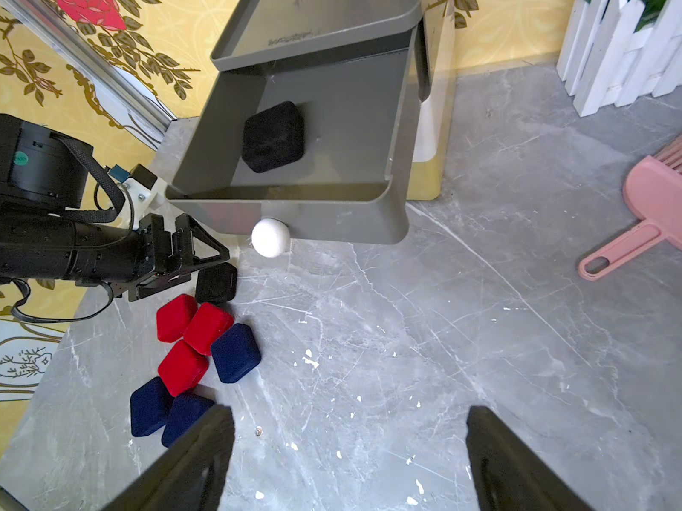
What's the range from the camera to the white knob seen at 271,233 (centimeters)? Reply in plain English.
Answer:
In this image, the depth of the white knob seen at 271,233 is roughly 21.6 centimeters.
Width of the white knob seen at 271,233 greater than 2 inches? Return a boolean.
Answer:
False
